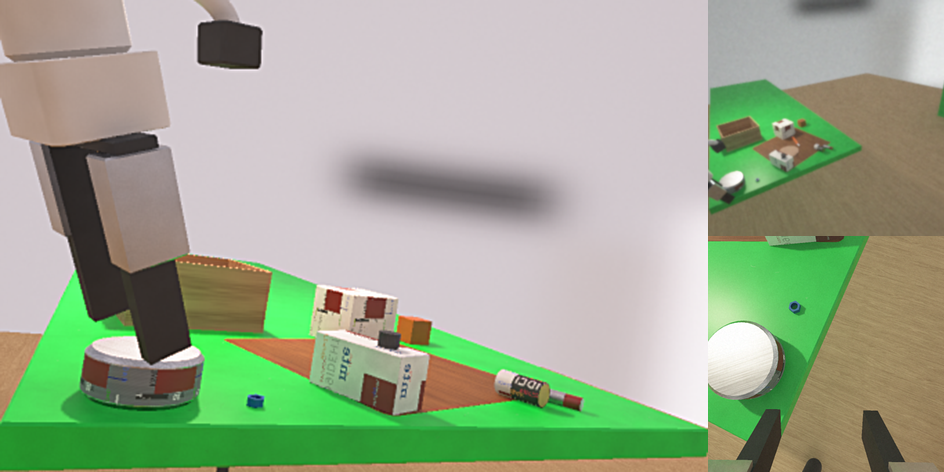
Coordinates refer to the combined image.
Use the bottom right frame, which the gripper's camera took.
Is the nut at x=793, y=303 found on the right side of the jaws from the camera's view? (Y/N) N
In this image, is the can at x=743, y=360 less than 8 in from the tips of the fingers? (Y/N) Y
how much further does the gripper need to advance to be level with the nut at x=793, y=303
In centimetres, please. Roughly 11.5 cm.
